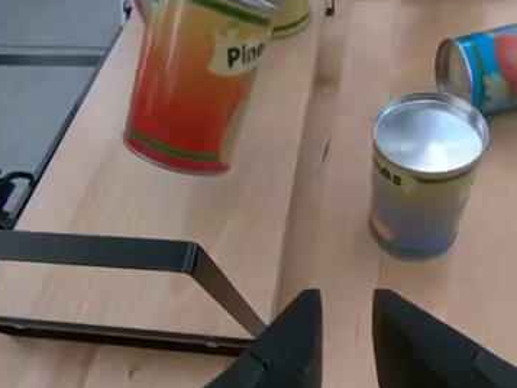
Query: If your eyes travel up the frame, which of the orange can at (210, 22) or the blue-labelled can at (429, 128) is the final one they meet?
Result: the orange can
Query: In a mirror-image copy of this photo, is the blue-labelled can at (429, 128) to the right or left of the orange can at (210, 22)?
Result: left
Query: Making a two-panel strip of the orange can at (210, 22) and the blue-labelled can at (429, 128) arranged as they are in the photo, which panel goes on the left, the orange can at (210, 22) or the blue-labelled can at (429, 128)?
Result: the orange can
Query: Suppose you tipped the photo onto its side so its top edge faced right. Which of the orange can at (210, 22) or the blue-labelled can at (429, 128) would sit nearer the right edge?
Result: the orange can
